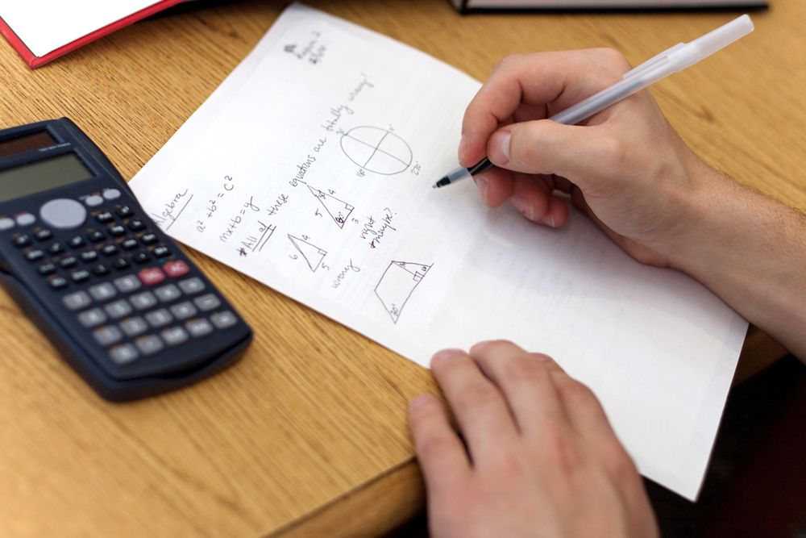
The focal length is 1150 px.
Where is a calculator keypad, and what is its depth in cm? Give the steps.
Pixel: (130, 294)
Endpoints: (18, 223), (209, 335)
Size in the image = sqrt((209 - 18)^2 + (335 - 223)^2) = 221 px
Real size ≈ 8.0 cm
Depth = focal length * real size / size in the image = 1150 * 8.0 / 221 = 41.6 cm
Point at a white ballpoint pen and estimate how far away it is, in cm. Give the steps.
Pixel: (633, 82)
Endpoints: (435, 186), (752, 22)
Size in the image = sqrt((752 - 435)^2 + (186 - 22)^2) = 357 px
Real size ≈ 14.6 cm
Depth = focal length * real size / size in the image = 1150 * 14.6 / 357 = 47.0 cm
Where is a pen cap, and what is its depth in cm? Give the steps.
Pixel: (708, 43)
Endpoints: (668, 65), (752, 21)
Size in the image = sqrt((752 - 668)^2 + (65 - 21)^2) = 95 px
Real size ≈ 3.8 cm
Depth = focal length * real size / size in the image = 1150 * 3.8 / 95 = 46.0 cm
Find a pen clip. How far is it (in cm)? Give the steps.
Pixel: (652, 62)
Endpoints: (622, 78), (686, 43)
Size in the image = sqrt((686 - 622)^2 + (78 - 43)^2) = 73 px
Real size ≈ 3.0 cm
Depth = focal length * real size / size in the image = 1150 * 3.0 / 73 = 47.3 cm
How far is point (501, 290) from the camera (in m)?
0.47
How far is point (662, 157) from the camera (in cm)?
47.5
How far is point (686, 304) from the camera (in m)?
0.48
